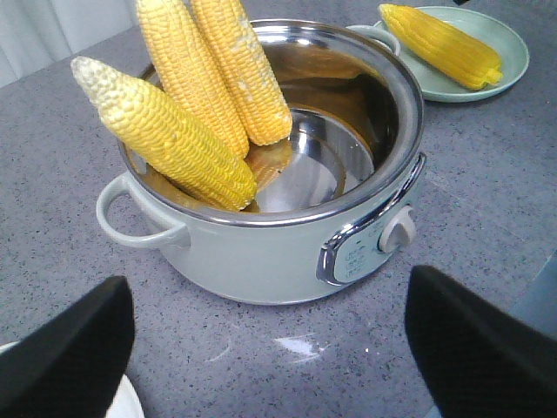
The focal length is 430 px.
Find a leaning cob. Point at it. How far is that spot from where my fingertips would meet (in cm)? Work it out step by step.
Where the fingertips would meet: pixel (270, 299), depth ≈ 12.0 cm
Leaning cob: pixel (166, 134), depth ≈ 27.7 cm
Ahead = object depth - fingertip depth = 27.7 - 12.0 = 15.7 cm
Right of the fingertips ≈ -6.6 cm
Down from the fingertips ≈ -6.7 cm
Distance = √(ahead² + right² + down²) = √(15.7² + (-6.6)² + (-6.7)²) = 18.3 cm
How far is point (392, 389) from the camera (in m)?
0.329
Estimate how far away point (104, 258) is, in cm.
41.7
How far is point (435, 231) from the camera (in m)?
0.413
